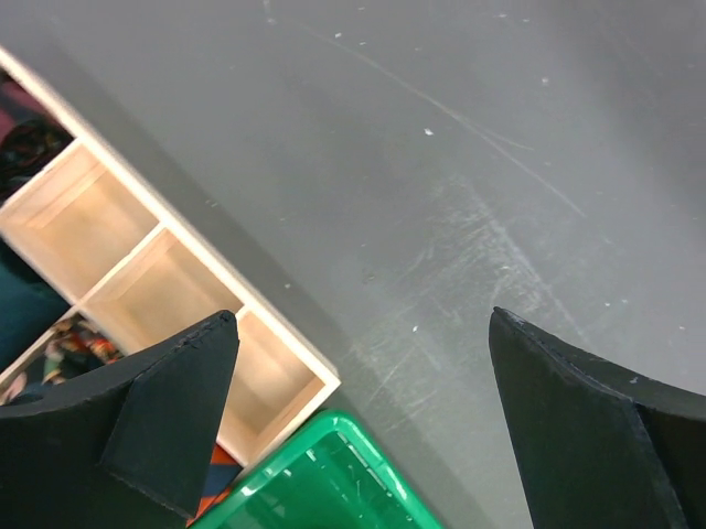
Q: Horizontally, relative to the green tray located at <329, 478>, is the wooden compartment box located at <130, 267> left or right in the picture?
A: left
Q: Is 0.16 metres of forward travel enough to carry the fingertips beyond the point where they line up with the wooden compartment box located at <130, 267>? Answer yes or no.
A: Yes
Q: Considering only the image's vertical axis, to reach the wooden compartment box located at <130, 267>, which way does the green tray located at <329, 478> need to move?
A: up
